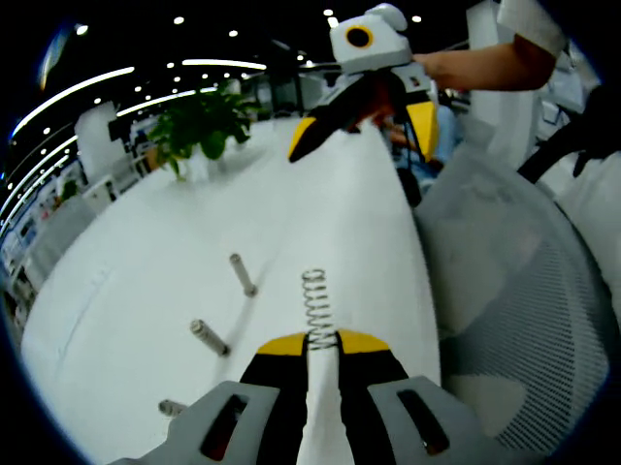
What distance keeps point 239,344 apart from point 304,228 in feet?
0.65

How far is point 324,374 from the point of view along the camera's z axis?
15.4 centimetres

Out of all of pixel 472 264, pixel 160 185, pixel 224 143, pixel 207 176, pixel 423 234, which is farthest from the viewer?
pixel 160 185

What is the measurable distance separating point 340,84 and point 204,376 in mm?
334

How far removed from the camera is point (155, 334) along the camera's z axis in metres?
0.18

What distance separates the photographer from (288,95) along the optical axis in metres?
4.03

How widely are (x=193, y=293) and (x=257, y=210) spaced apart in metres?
0.20

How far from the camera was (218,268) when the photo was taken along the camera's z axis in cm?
26.3

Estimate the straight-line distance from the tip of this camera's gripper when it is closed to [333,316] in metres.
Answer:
0.09

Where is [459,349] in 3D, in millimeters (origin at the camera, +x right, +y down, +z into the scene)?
(161, 126, 166)

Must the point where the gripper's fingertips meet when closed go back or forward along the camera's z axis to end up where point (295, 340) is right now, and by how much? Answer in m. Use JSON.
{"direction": "back", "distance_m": 0.022}

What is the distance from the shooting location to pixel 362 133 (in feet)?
2.94

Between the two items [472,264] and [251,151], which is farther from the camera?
[251,151]

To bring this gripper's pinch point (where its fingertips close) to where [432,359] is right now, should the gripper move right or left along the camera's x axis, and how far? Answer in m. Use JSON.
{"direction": "right", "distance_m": 0.106}

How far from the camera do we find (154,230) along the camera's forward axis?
1.181 ft

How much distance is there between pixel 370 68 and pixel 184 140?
0.51 meters

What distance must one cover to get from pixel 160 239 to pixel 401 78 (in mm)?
464

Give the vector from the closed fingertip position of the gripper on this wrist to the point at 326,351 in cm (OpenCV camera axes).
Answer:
(0.5, 4.8, 5.6)

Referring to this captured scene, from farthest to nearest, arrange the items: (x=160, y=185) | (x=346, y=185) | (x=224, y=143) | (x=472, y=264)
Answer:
(x=160, y=185) → (x=224, y=143) → (x=346, y=185) → (x=472, y=264)

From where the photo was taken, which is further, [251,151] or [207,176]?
[251,151]

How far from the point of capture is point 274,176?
0.50 meters

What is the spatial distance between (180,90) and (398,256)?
6216mm

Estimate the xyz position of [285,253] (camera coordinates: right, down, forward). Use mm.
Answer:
(-43, 22, 280)

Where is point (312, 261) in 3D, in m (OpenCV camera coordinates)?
(-0.006, 0.030, 0.265)

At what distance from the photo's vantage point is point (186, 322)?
196 mm

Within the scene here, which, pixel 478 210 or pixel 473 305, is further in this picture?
pixel 478 210

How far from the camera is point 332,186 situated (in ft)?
1.41
